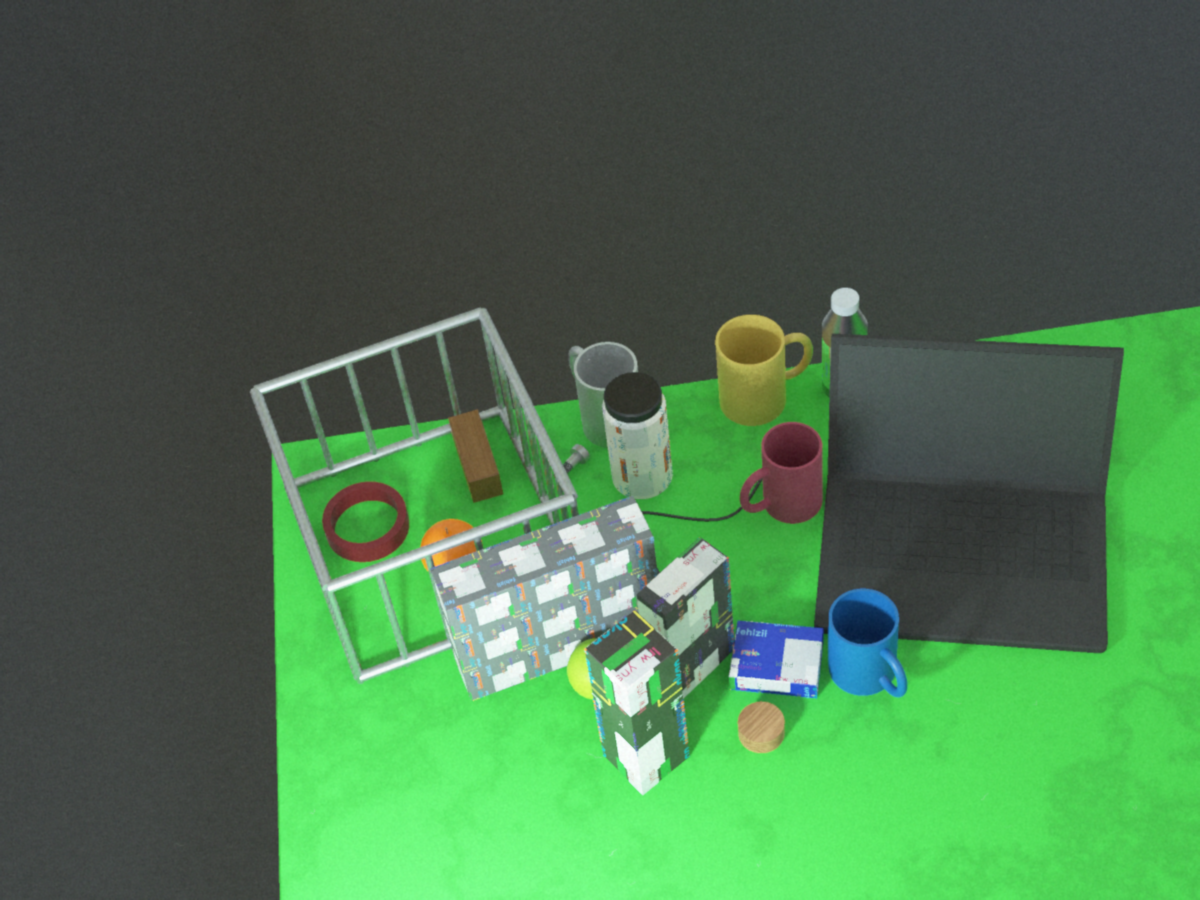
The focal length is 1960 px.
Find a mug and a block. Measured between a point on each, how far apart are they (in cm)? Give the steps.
Mug: at (758, 381), depth: about 219.7 cm
Block: at (475, 456), depth: about 221.5 cm
Gap in the image plane: about 32.9 cm
Depth gap = 221.5 - 219.7 = 1.8 cm
Distance = sqrt(gap in the image plane^2 + depth gap^2) = sqrt(32.9^2 + 1.8^2) = 32.9 cm
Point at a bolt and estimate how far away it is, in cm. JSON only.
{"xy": [576, 457], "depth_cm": 223.2}
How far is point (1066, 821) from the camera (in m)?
1.92
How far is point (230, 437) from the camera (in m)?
3.31
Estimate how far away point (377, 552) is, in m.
2.18
